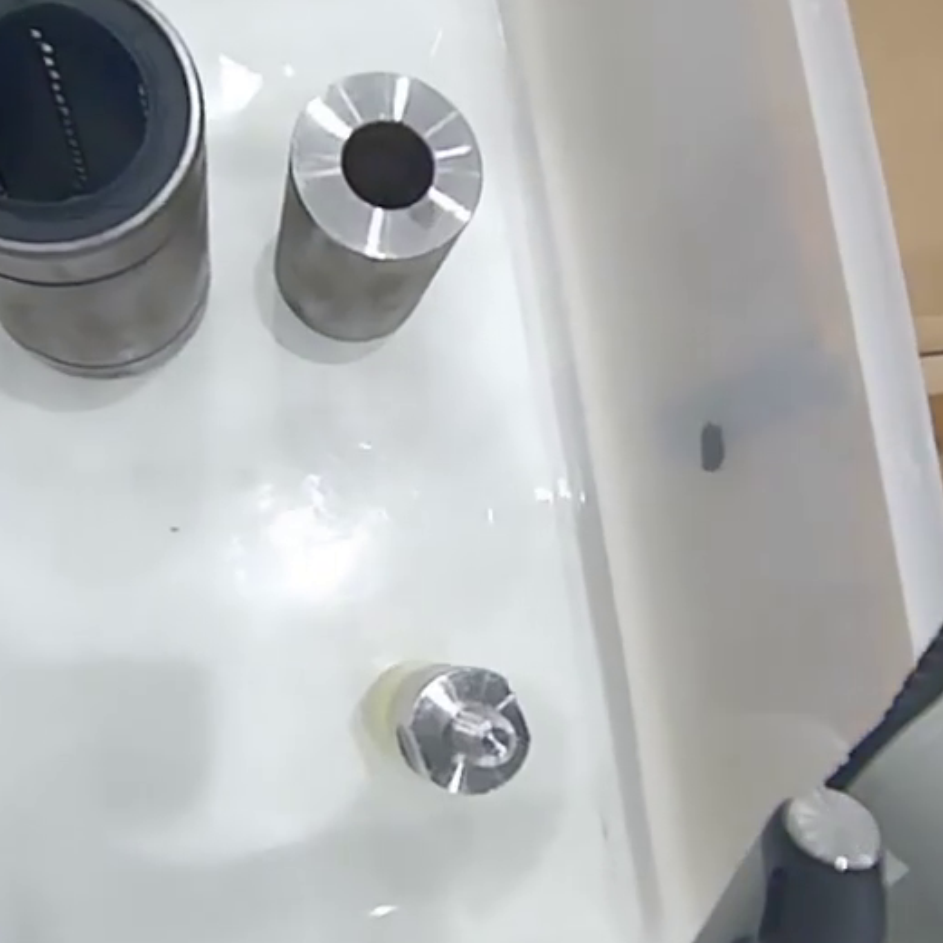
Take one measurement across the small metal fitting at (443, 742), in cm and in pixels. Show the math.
True size: about 2.4 cm
Endpoints: (439, 789), (452, 665)
Size in the image = sqrt((452 - 439)^2 + (789 - 665)^2) = 125 px
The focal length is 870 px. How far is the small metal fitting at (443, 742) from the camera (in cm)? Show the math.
Distance from the camera = focal length * true size / size in the image = 870 * 2.4 / 125 = 16.7 cm
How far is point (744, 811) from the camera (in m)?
0.182
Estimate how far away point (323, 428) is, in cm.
21.5
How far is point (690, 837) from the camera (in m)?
0.208
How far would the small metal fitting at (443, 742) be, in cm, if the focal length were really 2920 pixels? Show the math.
Distance from the camera = focal length * true size / size in the image = 2920 * 2.4 / 125 = 56.1 cm
